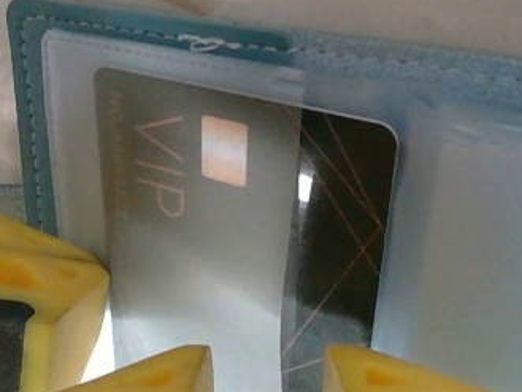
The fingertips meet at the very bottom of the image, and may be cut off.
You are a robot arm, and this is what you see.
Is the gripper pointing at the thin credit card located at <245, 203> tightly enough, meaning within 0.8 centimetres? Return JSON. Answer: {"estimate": false}
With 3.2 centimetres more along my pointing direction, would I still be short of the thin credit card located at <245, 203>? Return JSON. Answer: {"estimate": false}
